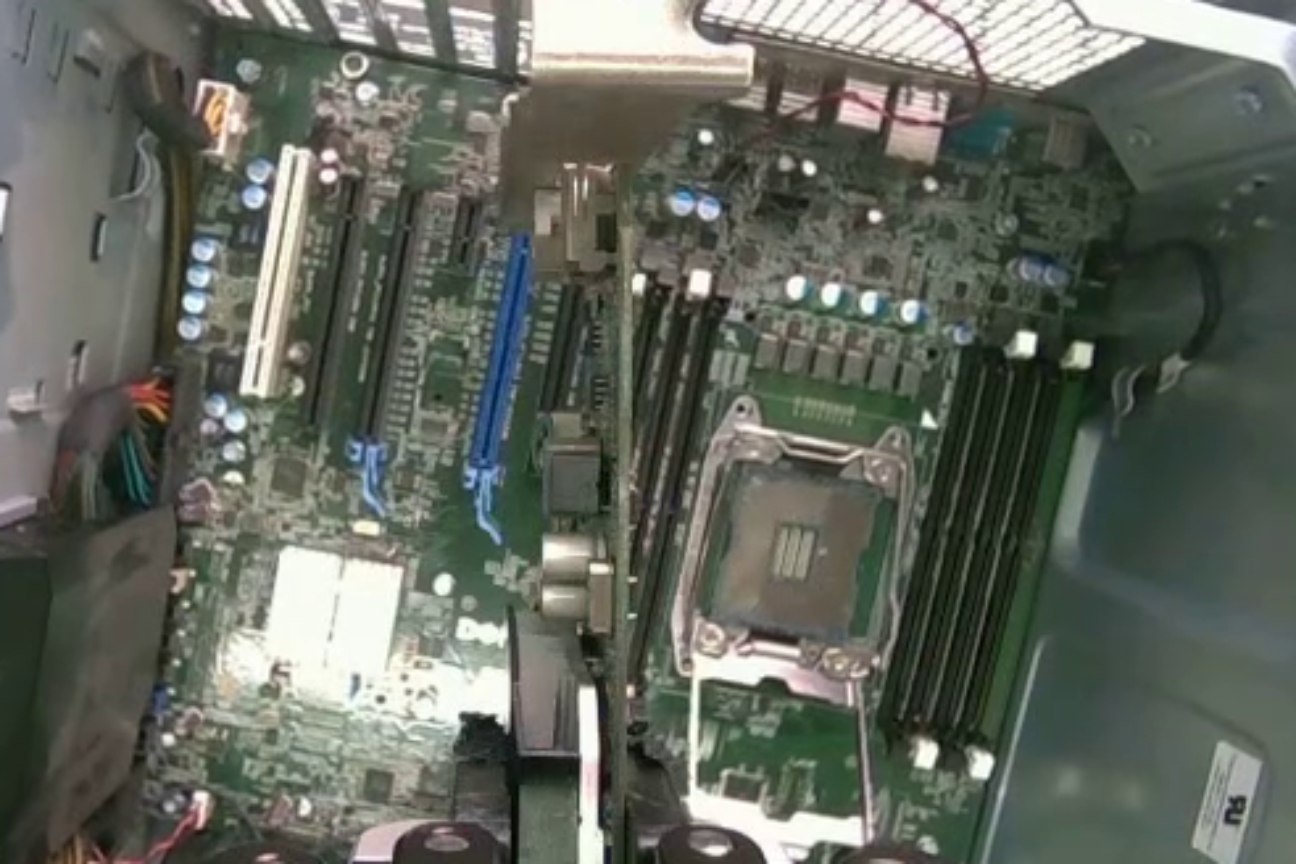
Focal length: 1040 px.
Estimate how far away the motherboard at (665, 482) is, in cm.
37.0
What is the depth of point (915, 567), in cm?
37.1
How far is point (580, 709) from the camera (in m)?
0.135
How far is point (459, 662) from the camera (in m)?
0.375
